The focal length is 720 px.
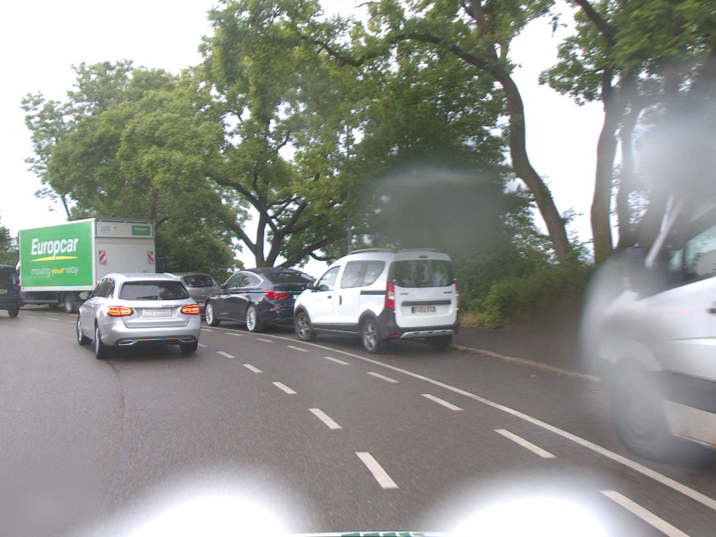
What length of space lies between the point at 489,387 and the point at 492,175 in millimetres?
12885

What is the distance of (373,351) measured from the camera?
13004 mm

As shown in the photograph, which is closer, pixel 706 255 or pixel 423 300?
pixel 706 255

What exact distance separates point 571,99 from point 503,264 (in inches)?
278

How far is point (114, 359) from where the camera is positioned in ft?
39.7

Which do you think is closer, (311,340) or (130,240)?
(311,340)

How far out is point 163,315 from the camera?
39.8 feet

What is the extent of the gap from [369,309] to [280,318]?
477 centimetres

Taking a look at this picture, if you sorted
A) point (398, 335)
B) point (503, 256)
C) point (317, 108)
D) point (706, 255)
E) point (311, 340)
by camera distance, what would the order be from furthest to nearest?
point (317, 108)
point (503, 256)
point (311, 340)
point (398, 335)
point (706, 255)

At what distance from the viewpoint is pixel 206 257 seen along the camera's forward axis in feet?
110

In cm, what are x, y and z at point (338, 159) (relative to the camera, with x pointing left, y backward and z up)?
(56, -2086, 298)

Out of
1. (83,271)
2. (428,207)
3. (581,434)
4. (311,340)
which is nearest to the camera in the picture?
(581,434)

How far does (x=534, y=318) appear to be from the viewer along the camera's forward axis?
14538 millimetres

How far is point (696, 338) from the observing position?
16.7ft

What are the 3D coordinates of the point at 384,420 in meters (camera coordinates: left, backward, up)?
(-0.27, -7.43, -1.49)

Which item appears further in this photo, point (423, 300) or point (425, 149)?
point (425, 149)

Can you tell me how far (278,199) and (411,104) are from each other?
1404cm

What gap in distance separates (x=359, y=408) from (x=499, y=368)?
12.5ft

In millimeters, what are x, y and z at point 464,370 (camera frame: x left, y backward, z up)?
(-1618, -11009, -1487)

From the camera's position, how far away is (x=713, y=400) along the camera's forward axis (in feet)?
16.2

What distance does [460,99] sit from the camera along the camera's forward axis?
61.7ft

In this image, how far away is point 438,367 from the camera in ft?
37.2

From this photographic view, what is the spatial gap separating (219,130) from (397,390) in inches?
635
